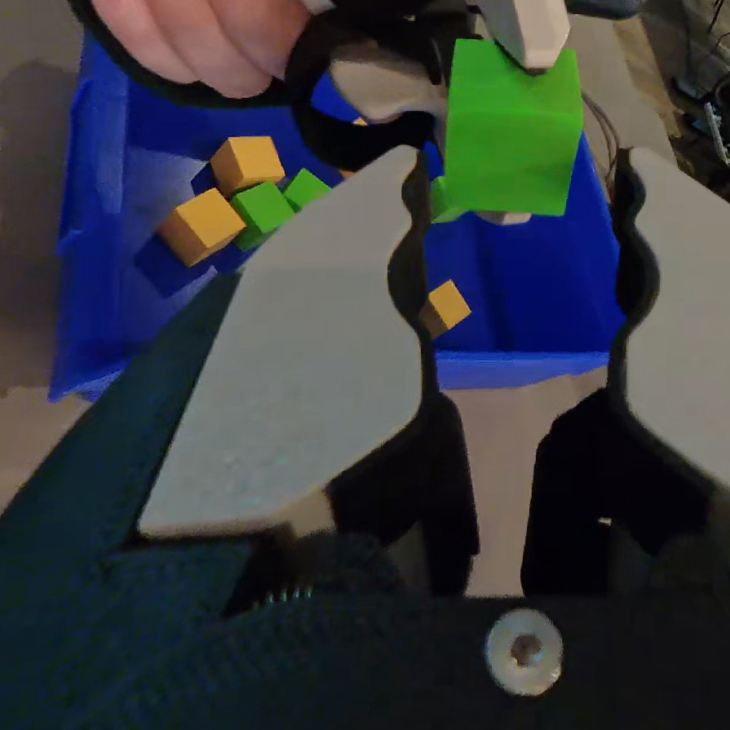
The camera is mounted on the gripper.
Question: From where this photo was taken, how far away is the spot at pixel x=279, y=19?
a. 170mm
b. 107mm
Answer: a. 170mm

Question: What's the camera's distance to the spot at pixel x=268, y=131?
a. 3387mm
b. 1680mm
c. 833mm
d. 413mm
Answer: d. 413mm

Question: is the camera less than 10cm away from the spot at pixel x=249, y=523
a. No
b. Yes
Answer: b. Yes

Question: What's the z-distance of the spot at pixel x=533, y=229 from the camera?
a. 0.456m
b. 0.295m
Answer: a. 0.456m

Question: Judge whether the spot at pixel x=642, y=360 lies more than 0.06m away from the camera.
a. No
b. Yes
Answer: b. Yes

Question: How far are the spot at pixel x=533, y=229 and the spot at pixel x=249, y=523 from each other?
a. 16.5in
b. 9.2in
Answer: a. 16.5in

